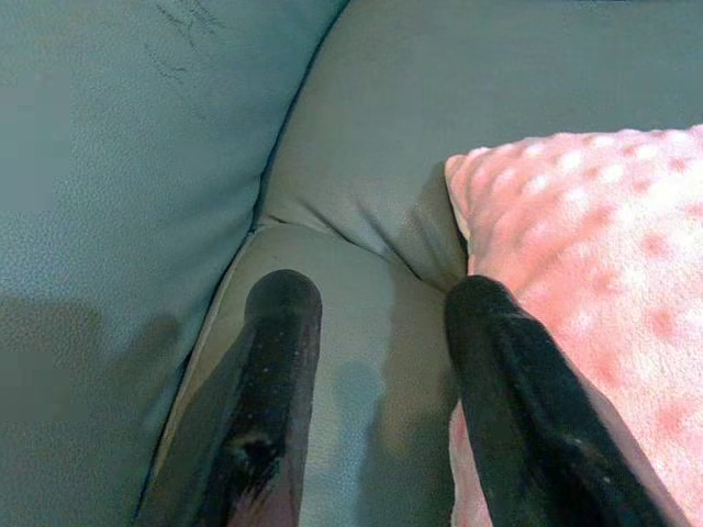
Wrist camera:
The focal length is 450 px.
> What's the depth of point x=616, y=64 in this frame?
Roughly 12.1 in.
> Is point x=88, y=446 at less than 8.6 in from the camera? True or false?
True.
> Tell me the distance between point x=616, y=64 and point x=424, y=258.
Roughly 8.0 in.
> how much behind point x=7, y=244 is point x=424, y=258
Roughly 4.0 in.
> Is it point x=618, y=321 or point x=342, y=313 that's farther from the camera?
Point x=342, y=313.
> Give the 3D distance separating point x=618, y=321 and point x=542, y=145.
Roughly 4.4 in.
> Find the distance between point x=542, y=145 and the camera.
Roughly 8.4 in.
